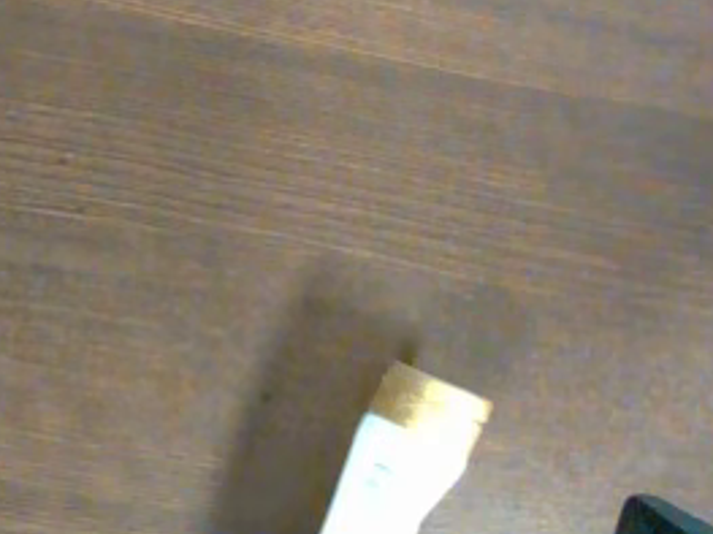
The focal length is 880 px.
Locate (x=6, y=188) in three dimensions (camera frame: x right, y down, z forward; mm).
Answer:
(-167, -38, 400)

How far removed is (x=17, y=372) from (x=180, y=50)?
0.177m

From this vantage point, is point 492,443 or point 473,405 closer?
point 473,405

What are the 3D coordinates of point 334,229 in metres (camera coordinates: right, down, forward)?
(-0.012, -0.019, 0.443)

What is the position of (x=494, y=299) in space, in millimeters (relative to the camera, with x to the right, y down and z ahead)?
(66, 16, 462)

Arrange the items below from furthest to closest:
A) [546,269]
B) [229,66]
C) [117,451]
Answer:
[546,269], [229,66], [117,451]

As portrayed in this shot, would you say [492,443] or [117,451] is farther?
[492,443]

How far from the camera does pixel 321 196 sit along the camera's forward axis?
1.452ft

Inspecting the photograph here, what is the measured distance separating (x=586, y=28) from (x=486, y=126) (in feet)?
0.260

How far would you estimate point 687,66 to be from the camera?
50.5 centimetres

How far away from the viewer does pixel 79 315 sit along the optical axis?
404mm

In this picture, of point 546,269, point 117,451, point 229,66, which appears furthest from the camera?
point 546,269

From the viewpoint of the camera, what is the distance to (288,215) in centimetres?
43.7

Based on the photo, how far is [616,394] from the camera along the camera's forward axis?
1.557ft

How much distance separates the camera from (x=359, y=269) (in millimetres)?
444

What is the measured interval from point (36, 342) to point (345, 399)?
0.151 meters

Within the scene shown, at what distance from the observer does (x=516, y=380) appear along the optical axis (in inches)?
18.14

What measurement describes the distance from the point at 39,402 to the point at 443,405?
184 millimetres

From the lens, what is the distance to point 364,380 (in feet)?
1.441

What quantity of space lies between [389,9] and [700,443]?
0.270 metres

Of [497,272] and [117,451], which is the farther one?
[497,272]

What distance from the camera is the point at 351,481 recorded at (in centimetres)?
41.3

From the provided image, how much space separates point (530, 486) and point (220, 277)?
182 millimetres
